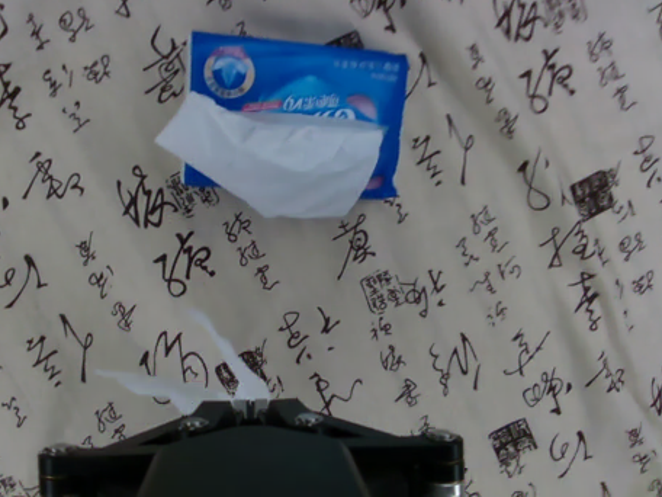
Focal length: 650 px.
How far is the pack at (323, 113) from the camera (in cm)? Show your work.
Actual span ≈ 11.6 cm
Opposite edges: (217, 104), (403, 121)
Span in the image = √((403 − 217)² + (121 − 104)²) = 187 px
Depth = focal length × actual span / span in the image = 650 × 11.6 / 187 = 40.3 cm
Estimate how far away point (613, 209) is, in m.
0.477
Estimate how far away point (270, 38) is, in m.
0.433
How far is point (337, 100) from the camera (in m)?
0.394
